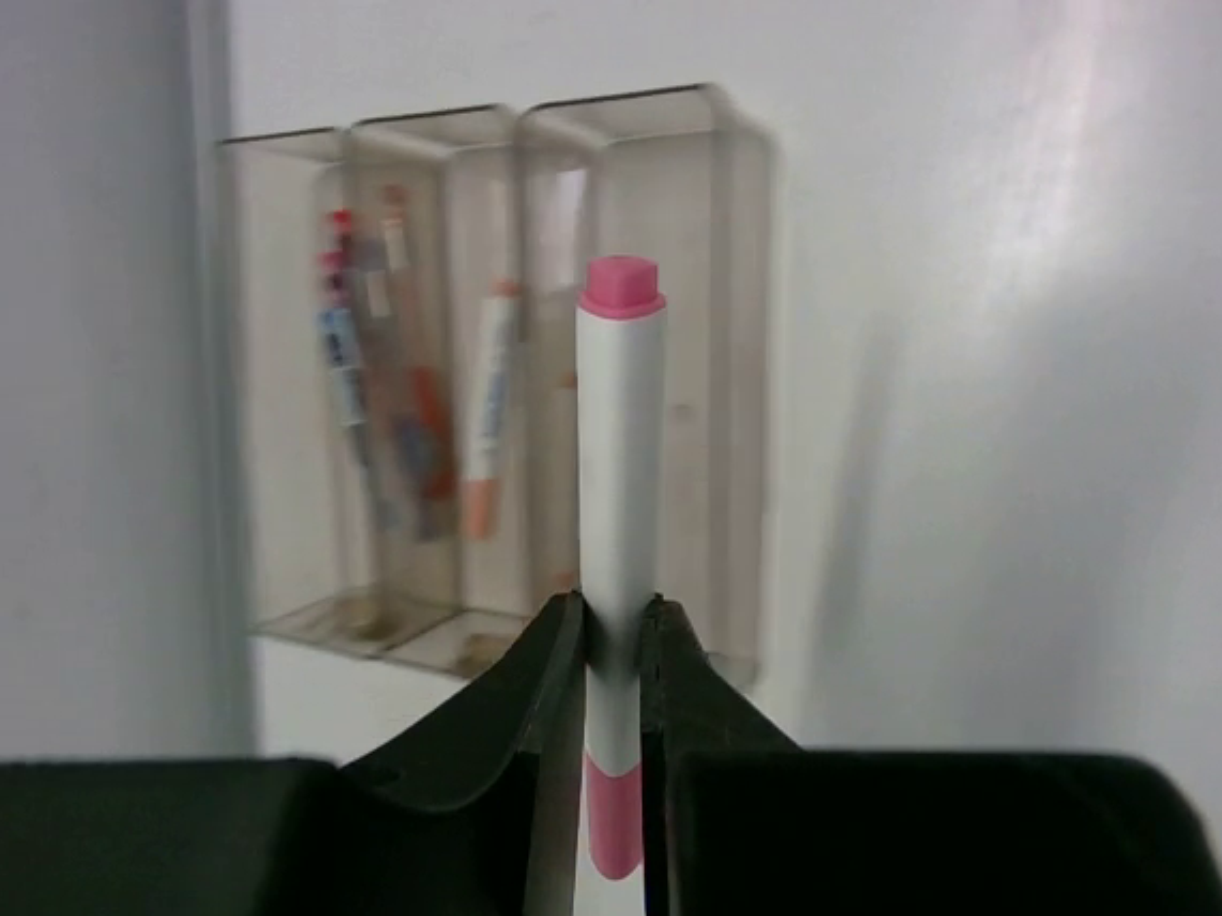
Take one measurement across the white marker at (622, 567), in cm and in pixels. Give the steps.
True span ≈ 1.2 cm
Edge pixels: (581, 567), (656, 568)
Span in the image = sqrt((656 - 581)^2 + (568 - 567)^2) = 75 px
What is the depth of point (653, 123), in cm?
31.6
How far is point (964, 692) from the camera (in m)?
0.333
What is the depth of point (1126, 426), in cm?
29.0
